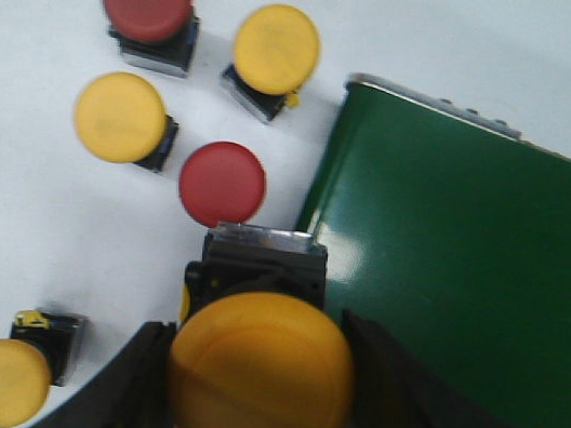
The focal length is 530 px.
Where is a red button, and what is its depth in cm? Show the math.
Pixel: (223, 175)
Endpoints: (180, 184), (264, 184)
Size in pixels = 264 − 180 = 84 px
True size ≈ 3.6 cm
Depth = focal length × true size / size in pixels = 530 × 3.6 / 84 = 22.7 cm
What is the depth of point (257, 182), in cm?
23.0
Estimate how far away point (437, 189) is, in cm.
24.0
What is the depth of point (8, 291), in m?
0.298
